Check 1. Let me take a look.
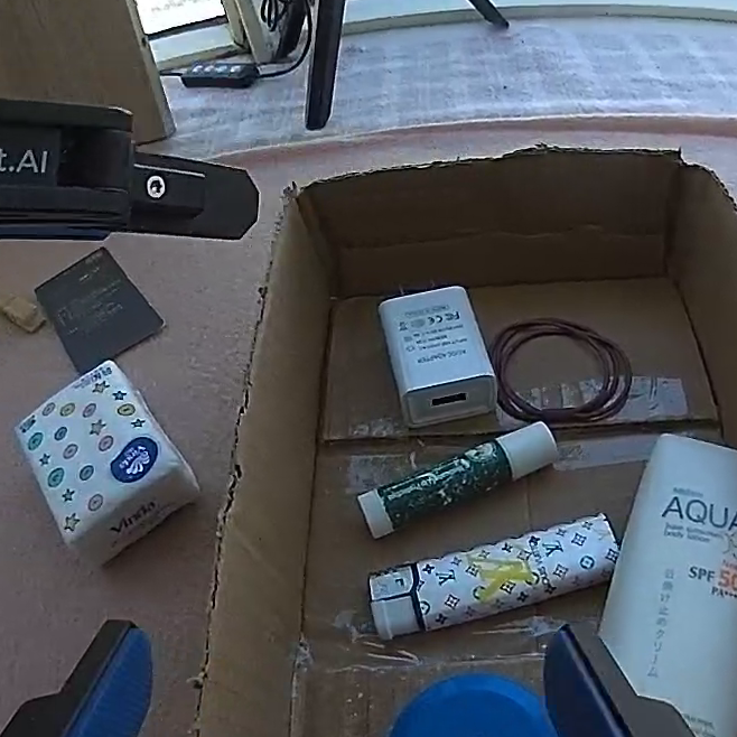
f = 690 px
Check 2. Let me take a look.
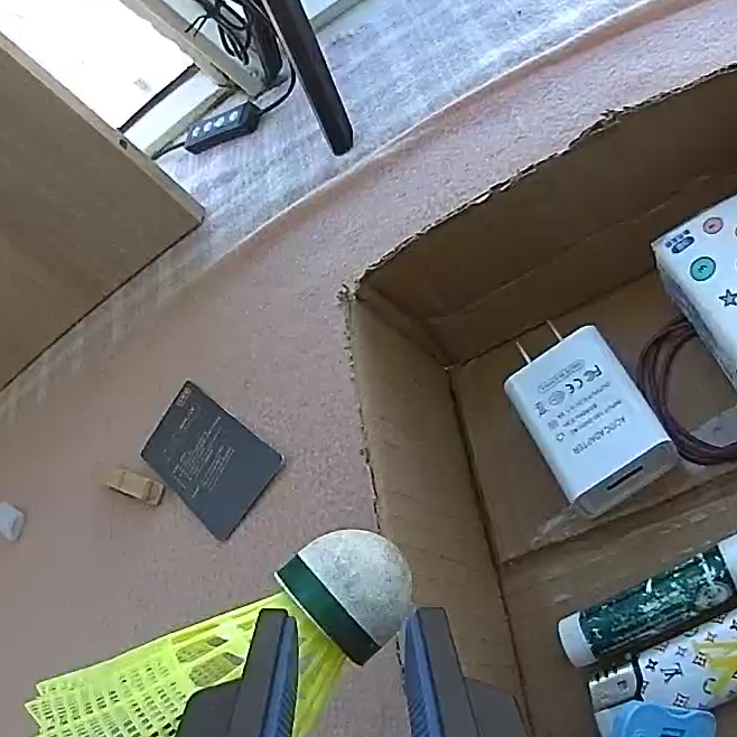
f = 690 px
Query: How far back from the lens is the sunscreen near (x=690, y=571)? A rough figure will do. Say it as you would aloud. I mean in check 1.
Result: one hundred seventy-seven millimetres
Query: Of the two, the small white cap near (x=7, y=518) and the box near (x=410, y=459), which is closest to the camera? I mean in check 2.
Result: the box
